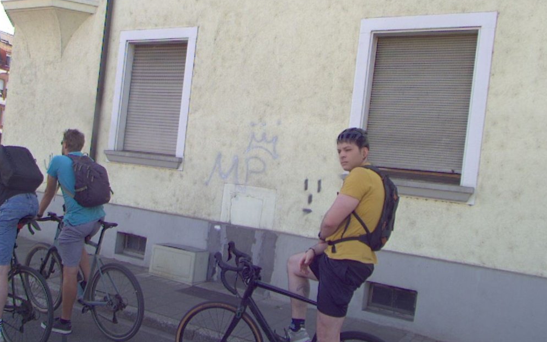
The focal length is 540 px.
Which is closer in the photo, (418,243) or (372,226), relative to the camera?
(372,226)

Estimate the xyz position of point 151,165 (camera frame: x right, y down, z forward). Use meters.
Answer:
(-1.89, -0.08, 8.20)

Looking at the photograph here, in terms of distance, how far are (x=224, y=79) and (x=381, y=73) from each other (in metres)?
2.19

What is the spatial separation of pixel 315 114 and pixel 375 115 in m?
0.75

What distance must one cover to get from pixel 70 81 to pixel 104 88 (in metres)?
0.85

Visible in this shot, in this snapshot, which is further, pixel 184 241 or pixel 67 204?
pixel 184 241

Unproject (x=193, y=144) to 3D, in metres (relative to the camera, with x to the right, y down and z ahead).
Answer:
(-1.20, -0.38, 7.99)

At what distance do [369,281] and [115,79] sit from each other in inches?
252

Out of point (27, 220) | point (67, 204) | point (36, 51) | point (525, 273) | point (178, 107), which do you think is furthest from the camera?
point (36, 51)

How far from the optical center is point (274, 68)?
7.50m

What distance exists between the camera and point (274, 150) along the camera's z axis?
7436 millimetres

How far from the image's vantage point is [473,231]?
6.33 metres

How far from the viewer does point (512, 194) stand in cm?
620

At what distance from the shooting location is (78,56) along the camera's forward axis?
30.0 feet

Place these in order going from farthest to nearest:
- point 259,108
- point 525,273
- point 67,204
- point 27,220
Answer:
1. point 259,108
2. point 525,273
3. point 67,204
4. point 27,220

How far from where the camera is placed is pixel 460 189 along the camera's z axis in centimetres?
628

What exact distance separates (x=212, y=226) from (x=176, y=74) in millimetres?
2424

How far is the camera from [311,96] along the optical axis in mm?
7266

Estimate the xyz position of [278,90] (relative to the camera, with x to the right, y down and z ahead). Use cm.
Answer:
(5, -106, 745)

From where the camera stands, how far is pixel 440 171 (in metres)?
6.68

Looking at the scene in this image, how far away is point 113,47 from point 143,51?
53 centimetres

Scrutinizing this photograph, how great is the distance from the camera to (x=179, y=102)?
8.35m

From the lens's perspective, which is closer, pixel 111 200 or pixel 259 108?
pixel 111 200
